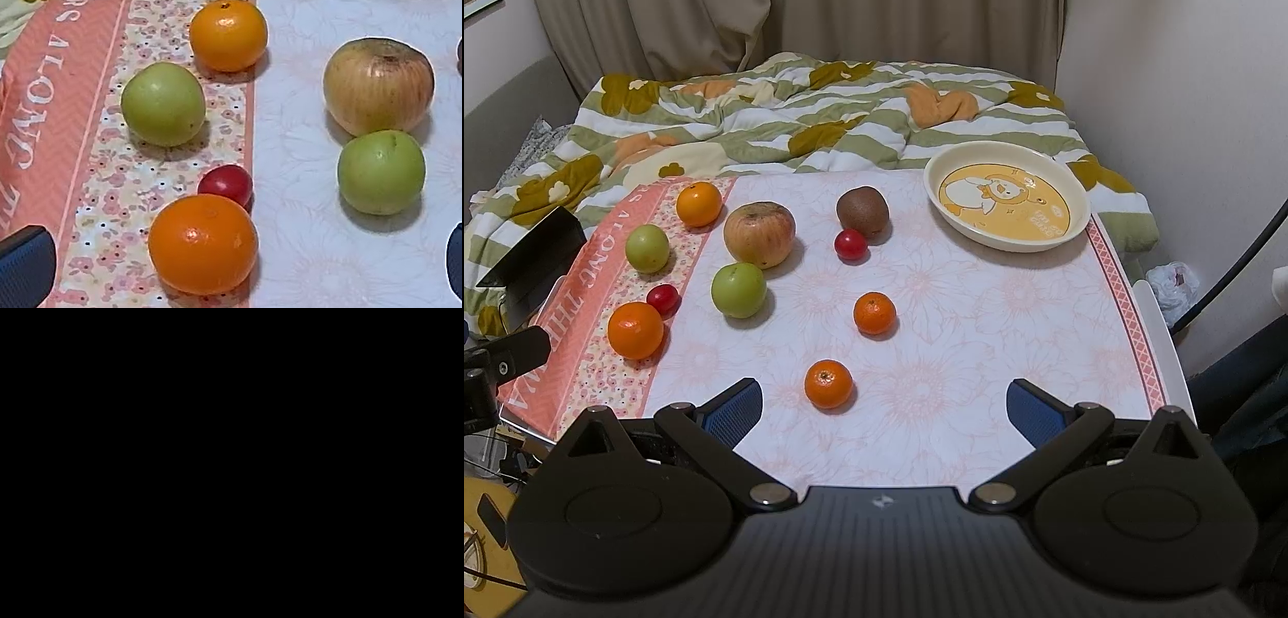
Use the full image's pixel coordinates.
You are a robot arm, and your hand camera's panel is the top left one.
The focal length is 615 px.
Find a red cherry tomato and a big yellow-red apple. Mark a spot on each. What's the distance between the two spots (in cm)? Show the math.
Red cherry tomato: pixel (226, 185), depth ≈ 35.9 cm
Big yellow-red apple: pixel (378, 85), depth ≈ 37.3 cm
Gap across the image ≈ 11.0 cm
Depth gap = 37.3 - 35.9 = 1.4 cm
Total distance = sqrt(gap across the image^2 + depth gap^2) = sqrt(11.0^2 + 1.4^2) = 11.1 cm
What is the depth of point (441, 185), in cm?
38.3
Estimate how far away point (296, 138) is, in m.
0.415
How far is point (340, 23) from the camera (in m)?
0.509
